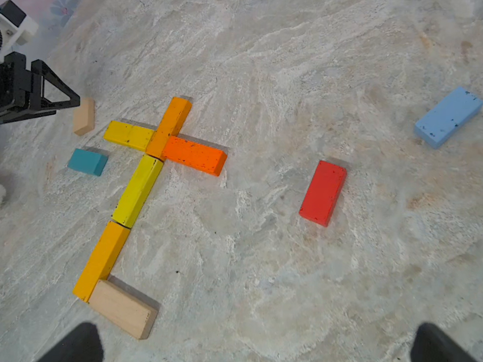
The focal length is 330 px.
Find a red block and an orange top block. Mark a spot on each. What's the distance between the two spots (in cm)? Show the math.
Red block: pixel (325, 188), depth ≈ 34.9 cm
Orange top block: pixel (183, 151), depth ≈ 43.3 cm
Gap in the image plane ≈ 17.2 cm
Depth gap = 43.3 − 34.9 = 8.4 cm
Total distance = √(gap in the image plane² + depth gap²) = √(17.2² + 8.4²) = 19.1 cm
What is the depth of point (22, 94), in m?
0.408
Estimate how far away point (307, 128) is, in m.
0.402
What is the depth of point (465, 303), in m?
0.283
